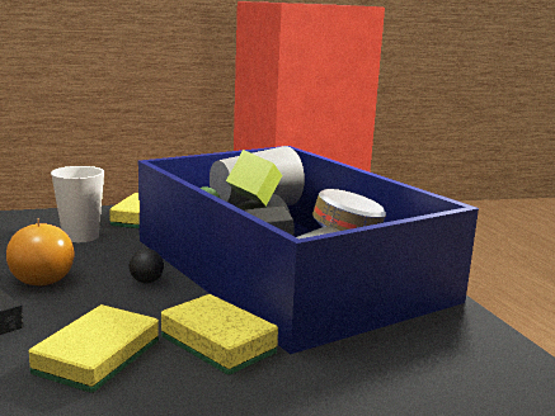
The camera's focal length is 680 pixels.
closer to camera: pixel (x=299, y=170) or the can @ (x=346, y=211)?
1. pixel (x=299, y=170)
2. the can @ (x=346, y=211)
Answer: 2. the can @ (x=346, y=211)
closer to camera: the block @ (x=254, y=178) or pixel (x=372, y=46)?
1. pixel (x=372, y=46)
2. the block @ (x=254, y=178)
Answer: 2. the block @ (x=254, y=178)
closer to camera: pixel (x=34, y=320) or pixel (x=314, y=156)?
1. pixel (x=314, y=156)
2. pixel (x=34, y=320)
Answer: 2. pixel (x=34, y=320)
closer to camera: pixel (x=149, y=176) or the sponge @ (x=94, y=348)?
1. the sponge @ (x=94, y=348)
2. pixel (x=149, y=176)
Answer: 1. the sponge @ (x=94, y=348)
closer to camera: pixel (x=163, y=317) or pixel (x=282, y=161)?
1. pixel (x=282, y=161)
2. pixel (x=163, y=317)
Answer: 2. pixel (x=163, y=317)
